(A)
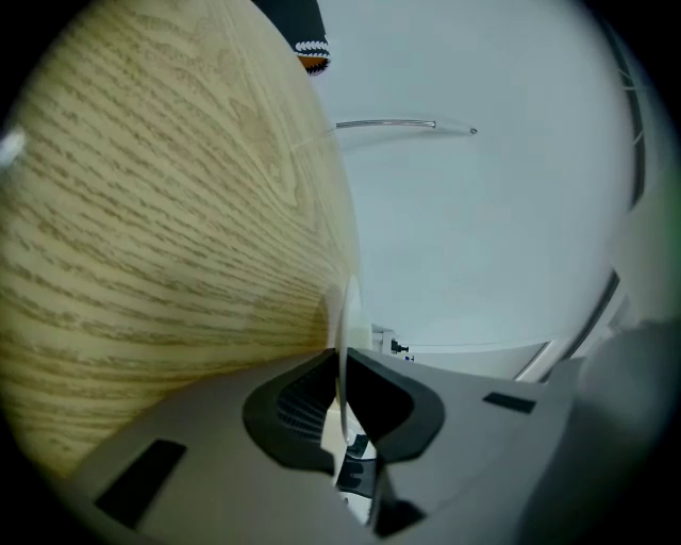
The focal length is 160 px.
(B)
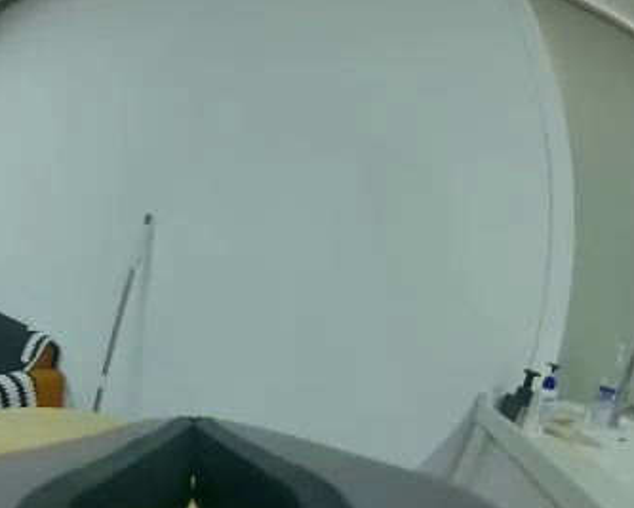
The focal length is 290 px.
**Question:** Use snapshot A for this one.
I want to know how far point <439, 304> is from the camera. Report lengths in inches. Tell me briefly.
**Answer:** Looks like 29.2 inches.

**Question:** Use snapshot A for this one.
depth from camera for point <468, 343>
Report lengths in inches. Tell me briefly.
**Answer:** Estimated at 32.5 inches.

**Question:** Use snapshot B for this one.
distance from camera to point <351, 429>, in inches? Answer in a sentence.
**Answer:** That's 27.5 inches.

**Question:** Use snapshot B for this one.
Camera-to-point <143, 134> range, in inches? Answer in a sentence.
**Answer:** It's roughly 29.9 inches from the lens.

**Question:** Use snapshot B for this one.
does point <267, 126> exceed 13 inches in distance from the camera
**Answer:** yes

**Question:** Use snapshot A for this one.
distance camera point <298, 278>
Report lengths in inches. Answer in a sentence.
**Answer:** That's 4.3 inches.

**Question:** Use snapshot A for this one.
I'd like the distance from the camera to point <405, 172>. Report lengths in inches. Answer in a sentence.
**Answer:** The camera is 19.8 inches from point <405, 172>.

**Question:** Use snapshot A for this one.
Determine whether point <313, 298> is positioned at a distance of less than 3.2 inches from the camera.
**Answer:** no

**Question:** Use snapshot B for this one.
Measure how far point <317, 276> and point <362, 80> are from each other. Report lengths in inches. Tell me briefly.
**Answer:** Roughly 21.6 inches in a straight line.

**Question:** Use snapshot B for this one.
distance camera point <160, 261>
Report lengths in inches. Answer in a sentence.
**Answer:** Its depth is about 28.5 inches.

